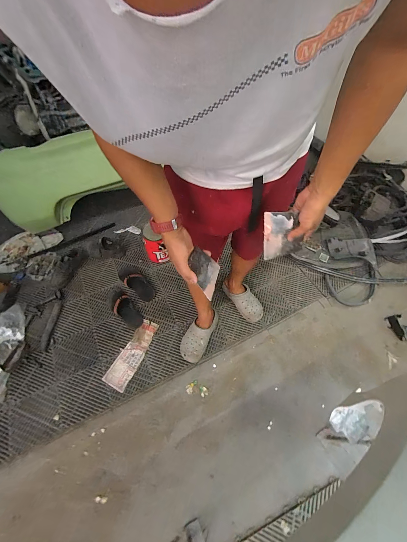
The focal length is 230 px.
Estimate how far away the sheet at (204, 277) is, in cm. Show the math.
Edges: (194, 247), (210, 301)
Actual span across the view ≈ 14.2 cm
Apparent span = √((210 − 194)² + (301 − 247)²) = 56 px
Depth = focal length × actual span ÷ apparent span = 230 × 14.2 ÷ 56 = 58.3 cm
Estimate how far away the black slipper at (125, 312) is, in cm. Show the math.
Edges: (113, 295), (140, 326)
Actual span across the view ≈ 22.1 cm
Apparent span = √((140 − 113)² + (326 − 295)²) = 41 px
Depth = focal length × actual span ÷ apparent span = 230 × 22.1 ÷ 41 = 124.0 cm
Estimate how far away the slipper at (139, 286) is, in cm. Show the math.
Edges: (123, 268), (153, 298)
Actual span across the view ≈ 24.6 cm
Apparent span = √((153 − 123)² + (298 − 268)²) = 42 px
Depth = focal length × actual span ÷ apparent span = 230 × 24.6 ÷ 42 = 134.7 cm
